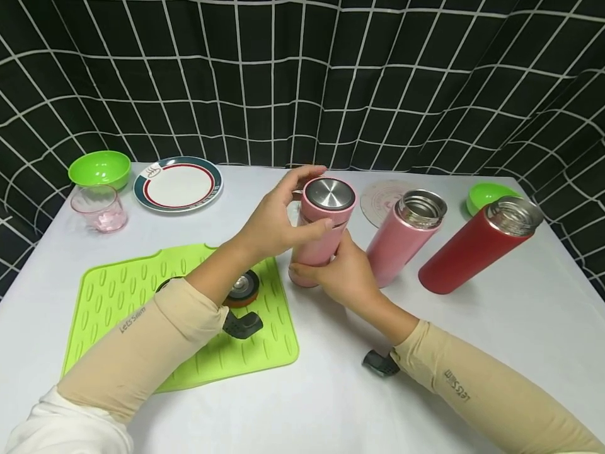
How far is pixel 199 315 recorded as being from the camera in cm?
32.3

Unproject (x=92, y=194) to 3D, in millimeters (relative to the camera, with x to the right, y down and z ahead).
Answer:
(-375, -64, 514)

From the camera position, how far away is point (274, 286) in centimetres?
49.9

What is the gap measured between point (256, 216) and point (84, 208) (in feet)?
1.256

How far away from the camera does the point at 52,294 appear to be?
1.474ft

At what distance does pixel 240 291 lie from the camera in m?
0.457

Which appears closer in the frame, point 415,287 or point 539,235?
point 415,287

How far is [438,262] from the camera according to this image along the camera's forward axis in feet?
1.639

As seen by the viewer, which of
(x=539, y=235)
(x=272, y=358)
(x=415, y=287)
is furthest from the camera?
(x=539, y=235)

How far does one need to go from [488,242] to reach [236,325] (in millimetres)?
348

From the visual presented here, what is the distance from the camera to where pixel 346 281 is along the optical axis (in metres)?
0.397

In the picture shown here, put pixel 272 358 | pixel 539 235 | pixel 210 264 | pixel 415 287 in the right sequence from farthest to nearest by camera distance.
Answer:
pixel 539 235
pixel 415 287
pixel 272 358
pixel 210 264

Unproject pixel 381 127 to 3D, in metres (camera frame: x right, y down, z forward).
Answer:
(0.158, -0.221, 0.611)

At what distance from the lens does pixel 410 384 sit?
43.2 cm

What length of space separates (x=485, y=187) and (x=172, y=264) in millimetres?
621

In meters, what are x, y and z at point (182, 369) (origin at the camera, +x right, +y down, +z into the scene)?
(-0.166, 0.217, 0.403)

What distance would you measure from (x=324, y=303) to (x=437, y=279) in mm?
189

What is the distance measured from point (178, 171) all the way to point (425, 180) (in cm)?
55.8

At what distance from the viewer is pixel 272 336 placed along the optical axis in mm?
446

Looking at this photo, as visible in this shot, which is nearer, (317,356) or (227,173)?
(317,356)

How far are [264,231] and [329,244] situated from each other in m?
0.116

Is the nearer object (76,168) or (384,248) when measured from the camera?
(384,248)

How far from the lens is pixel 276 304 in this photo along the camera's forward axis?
480 mm
